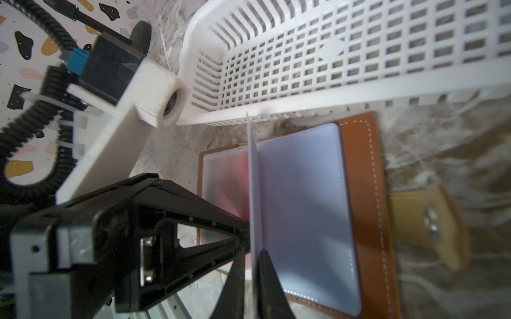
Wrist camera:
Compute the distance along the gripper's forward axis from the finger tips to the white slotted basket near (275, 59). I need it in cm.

Around 11 centimeters to go.

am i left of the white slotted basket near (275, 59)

Yes

